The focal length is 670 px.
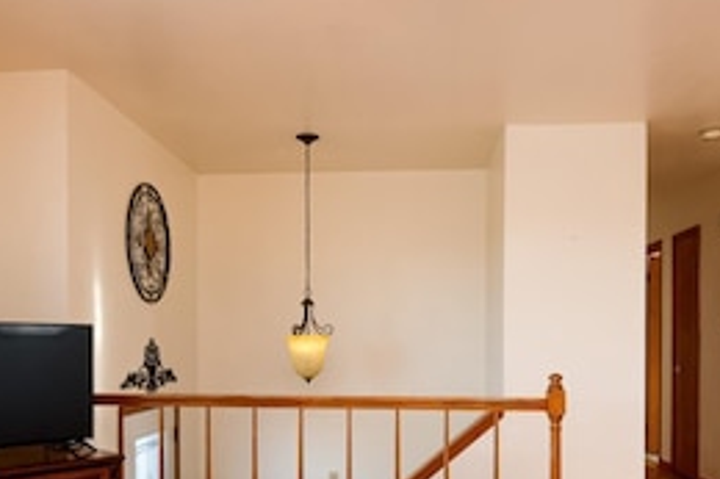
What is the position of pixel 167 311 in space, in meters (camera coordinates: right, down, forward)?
(-1.36, 0.54, 4.64)

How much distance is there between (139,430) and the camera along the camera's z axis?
4.01m

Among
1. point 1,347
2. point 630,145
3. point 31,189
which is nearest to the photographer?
point 1,347

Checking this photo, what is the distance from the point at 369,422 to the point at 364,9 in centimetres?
329

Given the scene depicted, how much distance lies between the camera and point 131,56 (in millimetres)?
3182

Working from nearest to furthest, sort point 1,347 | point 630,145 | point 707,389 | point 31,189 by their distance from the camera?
point 1,347 < point 31,189 < point 630,145 < point 707,389

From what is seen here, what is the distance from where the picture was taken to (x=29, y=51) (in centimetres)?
311

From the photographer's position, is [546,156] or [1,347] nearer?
[1,347]

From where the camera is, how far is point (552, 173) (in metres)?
4.13

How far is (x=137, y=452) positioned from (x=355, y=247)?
90.4 inches

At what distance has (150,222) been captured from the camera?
14.3 feet

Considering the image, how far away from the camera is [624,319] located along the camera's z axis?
395 centimetres

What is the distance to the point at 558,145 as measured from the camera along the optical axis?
4151 mm

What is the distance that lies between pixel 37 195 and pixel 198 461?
261 centimetres

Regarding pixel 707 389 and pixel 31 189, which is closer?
pixel 31 189

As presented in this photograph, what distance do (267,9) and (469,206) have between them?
2.93m

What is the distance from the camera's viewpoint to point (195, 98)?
375 centimetres

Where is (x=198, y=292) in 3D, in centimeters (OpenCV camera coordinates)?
(-132, 47, 537)

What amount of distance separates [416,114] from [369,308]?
181 centimetres

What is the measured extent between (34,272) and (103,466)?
1.11m

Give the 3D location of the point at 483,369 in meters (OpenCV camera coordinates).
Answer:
(0.94, 1.05, 5.11)

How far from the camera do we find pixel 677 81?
3.49 meters
